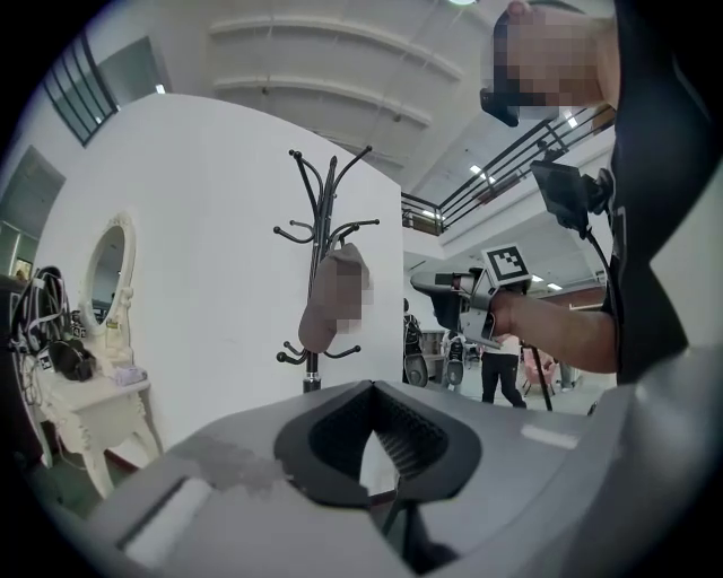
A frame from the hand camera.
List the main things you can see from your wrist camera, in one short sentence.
I can see a black coat rack with a hat on it, a white dressing table with an oval mirror, a person in dark clothing, railings and a black gripper.
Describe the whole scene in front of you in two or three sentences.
This is a bright indoor space with a curved, ribbed ceiling and an upper level with dark railings. A black coat rack holding a hat stands in front of a white wall, with an ornate white dressing table to the left. On the right, a person in dark clothing is wearing equipment on their arm, and someone else is standing in the background.
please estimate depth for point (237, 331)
0.62 m
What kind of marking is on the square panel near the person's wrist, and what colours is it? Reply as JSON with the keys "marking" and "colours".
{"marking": "square fiducial marker", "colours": ["black", "white"]}
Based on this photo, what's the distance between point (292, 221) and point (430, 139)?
4.97 m
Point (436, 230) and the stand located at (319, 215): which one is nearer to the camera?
The stand located at (319, 215)
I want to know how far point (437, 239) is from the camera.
3.03 m
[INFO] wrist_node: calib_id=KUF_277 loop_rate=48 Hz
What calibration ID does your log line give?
The calibration ID is KUF_277.
